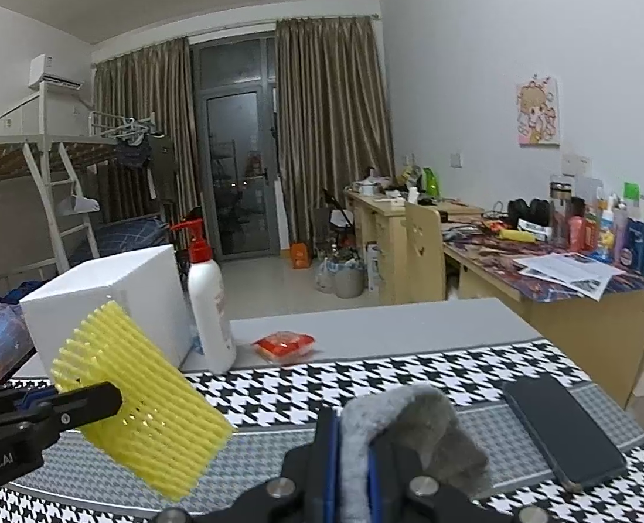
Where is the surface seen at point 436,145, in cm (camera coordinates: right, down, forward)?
(82.5, -88.8, 249.0)

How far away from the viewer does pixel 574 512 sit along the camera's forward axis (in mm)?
179

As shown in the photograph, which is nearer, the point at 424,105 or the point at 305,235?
the point at 424,105

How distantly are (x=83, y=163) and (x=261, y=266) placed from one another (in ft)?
7.393

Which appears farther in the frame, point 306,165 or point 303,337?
point 306,165

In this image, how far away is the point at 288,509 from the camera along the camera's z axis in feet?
0.206

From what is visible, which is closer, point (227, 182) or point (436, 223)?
point (436, 223)

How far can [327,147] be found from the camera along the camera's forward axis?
12.297ft

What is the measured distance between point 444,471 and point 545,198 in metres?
1.527

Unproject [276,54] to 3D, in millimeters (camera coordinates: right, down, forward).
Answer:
(-529, -2292, 3461)

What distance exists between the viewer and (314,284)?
10.047 ft

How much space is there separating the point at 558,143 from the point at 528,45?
500 millimetres

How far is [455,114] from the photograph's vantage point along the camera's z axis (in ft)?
6.925

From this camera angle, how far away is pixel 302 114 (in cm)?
364.1

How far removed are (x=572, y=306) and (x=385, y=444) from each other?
77.2 cm

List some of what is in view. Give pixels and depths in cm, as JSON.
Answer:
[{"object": "grey cloth", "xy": [408, 424], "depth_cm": 10.2}, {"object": "phone", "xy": [564, 433], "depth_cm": 25.4}, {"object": "table", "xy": [408, 324], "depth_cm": 54.2}]

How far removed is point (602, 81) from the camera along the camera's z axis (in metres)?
0.836

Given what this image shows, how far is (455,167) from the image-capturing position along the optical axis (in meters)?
2.226
